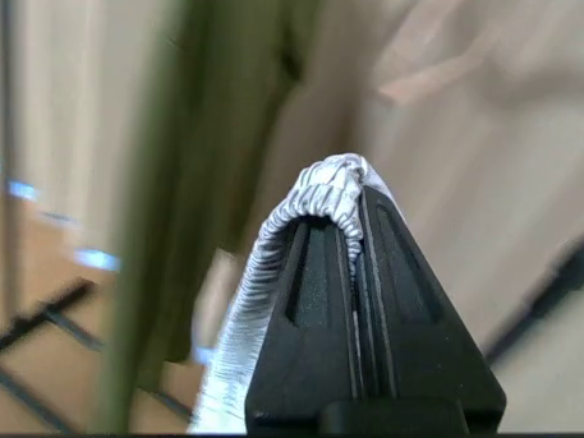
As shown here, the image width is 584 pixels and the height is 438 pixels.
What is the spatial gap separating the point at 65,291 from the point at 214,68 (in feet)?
2.605

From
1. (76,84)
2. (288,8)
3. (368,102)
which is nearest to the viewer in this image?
(288,8)

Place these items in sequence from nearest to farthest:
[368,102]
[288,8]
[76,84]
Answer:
[288,8] < [368,102] < [76,84]

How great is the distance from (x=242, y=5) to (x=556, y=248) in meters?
0.573

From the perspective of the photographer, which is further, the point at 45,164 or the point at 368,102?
the point at 45,164

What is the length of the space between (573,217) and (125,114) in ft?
2.591

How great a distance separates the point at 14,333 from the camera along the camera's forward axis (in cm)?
88.4

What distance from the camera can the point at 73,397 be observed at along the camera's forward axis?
0.828 metres

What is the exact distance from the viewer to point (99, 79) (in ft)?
2.573

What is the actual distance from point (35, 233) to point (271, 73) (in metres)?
0.901

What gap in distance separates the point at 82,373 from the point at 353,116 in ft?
2.440

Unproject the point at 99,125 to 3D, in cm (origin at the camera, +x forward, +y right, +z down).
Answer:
(84.0, -38.2, -18.6)

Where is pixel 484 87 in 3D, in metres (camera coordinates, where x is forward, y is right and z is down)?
(0.558, 0.272, -0.185)

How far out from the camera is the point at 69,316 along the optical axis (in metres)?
0.952

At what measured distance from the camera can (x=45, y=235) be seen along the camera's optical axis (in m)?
1.093

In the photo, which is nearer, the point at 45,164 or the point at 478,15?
the point at 478,15

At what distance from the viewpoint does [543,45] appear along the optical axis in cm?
50.7

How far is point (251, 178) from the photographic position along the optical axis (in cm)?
55.7

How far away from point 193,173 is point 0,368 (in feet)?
2.197

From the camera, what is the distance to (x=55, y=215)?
108.6 cm

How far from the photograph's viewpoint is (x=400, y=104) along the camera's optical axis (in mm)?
622

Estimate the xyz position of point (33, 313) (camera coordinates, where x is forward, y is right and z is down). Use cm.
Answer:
(92.4, -55.9, 20.6)
